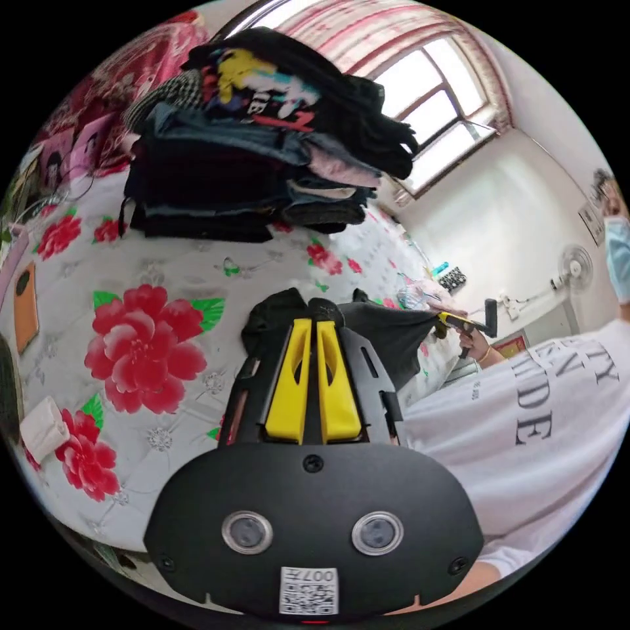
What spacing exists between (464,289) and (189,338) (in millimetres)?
2656

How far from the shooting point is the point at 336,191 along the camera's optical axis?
0.53 m

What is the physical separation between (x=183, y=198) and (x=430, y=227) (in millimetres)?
2766

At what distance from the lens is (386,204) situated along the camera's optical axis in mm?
2105

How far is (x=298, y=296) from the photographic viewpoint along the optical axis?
448 mm

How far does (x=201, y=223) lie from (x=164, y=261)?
0.411 ft

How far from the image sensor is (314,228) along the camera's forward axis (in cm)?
68.2

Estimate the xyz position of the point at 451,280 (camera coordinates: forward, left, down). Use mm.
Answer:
(1890, -1680, -490)

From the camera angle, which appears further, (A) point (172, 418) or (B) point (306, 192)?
(B) point (306, 192)

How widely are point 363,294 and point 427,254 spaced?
2.21m

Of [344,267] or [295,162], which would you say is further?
[344,267]

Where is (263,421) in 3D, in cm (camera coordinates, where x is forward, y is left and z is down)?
(6.2, 2.0, 3.9)

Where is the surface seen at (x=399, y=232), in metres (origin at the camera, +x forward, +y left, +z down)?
(2.048, -1.064, -1.108)

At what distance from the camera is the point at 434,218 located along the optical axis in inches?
78.09

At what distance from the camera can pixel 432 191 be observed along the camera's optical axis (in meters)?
1.88

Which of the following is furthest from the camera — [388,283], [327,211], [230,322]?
[388,283]

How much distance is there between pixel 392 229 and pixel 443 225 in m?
0.91

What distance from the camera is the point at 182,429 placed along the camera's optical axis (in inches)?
7.64

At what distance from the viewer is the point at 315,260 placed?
1.921 ft

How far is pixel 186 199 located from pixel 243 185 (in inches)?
4.87

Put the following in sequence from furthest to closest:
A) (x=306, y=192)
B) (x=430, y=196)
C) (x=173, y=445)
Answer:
(x=430, y=196)
(x=306, y=192)
(x=173, y=445)

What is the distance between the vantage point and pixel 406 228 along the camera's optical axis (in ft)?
7.52

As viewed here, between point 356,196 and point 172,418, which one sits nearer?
point 172,418
